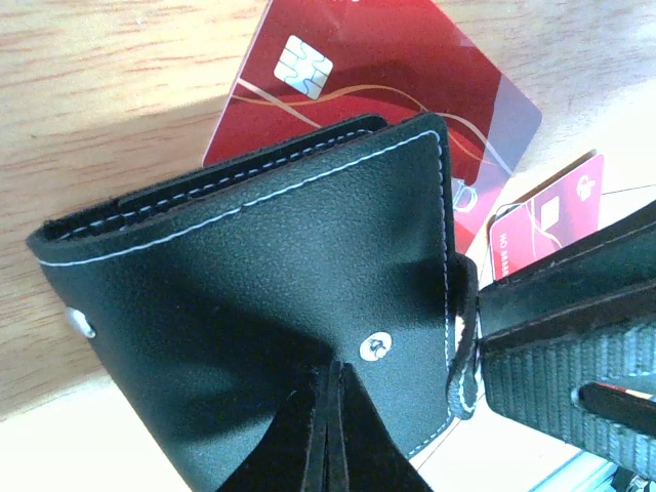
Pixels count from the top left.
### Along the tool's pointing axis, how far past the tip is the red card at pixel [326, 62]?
1.7 cm

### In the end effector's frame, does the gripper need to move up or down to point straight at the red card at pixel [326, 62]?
up

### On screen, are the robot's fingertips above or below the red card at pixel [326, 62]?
below

